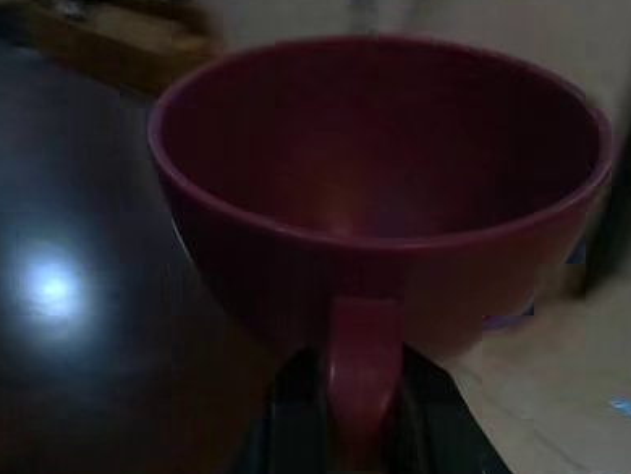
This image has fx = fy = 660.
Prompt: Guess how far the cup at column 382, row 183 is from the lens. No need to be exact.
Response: around 18 cm

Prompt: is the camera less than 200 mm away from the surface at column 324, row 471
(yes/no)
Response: yes

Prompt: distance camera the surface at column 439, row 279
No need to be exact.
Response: around 11 cm

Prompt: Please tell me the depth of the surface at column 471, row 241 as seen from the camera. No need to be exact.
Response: around 10 cm

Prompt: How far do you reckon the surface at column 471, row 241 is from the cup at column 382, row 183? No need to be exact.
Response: around 9 cm

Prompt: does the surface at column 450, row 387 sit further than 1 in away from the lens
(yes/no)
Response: yes

